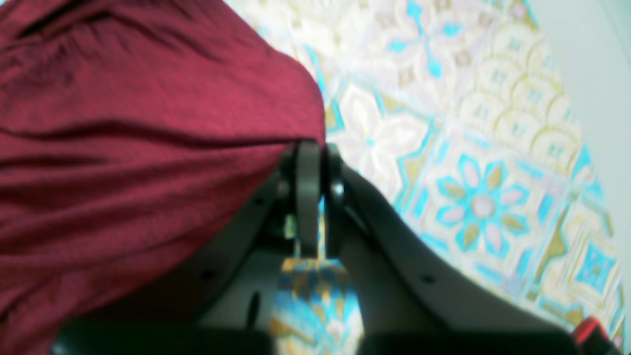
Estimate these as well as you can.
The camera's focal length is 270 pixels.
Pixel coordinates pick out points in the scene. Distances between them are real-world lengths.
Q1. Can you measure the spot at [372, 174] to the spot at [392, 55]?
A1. 0.089 m

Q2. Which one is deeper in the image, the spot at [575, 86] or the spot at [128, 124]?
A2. The spot at [575, 86]

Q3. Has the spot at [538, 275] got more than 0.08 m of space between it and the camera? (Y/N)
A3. Y

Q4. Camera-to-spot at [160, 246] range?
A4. 0.164 m

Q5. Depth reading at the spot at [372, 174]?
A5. 0.188 m

